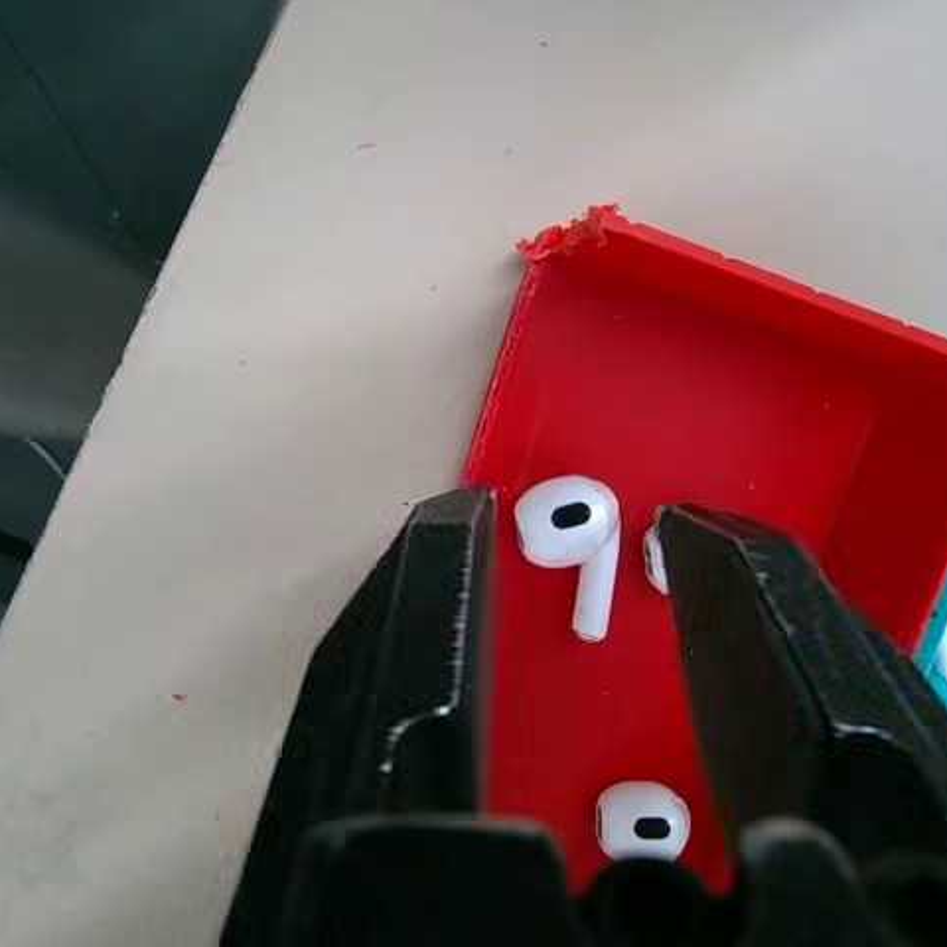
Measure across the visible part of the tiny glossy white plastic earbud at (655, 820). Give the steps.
Physical size ≈ 1.7 cm
Edges: (596, 820), (689, 820)
Size in pixels = 689 − 596 = 93 px
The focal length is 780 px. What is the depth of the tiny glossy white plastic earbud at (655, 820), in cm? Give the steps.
Depth = focal length × physical size / size in pixels = 780 × 1.7 / 93 = 14.3 cm
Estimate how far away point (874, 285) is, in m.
0.140
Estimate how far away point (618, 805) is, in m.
0.142
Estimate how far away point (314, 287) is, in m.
0.130
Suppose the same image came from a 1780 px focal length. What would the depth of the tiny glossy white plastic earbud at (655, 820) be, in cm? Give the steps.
Depth = focal length × physical size / size in pixels = 1780 × 1.7 / 93 = 32.5 cm
